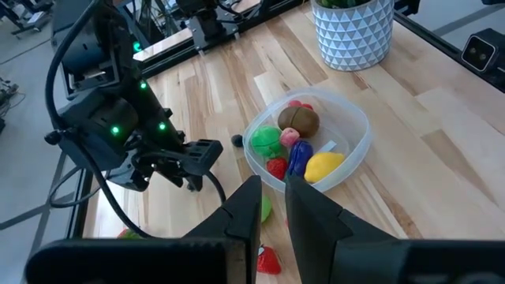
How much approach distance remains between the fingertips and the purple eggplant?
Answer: 244 mm
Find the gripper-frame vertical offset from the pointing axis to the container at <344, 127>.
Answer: down: 60 mm
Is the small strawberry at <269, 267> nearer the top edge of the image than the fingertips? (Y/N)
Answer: N
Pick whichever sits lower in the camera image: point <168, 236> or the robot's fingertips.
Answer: point <168, 236>
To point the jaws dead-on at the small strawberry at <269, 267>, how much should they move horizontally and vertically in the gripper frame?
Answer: right: 8 mm / down: 194 mm
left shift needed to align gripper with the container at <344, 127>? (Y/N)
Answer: N
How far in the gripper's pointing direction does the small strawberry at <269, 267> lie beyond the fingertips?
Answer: 147 mm
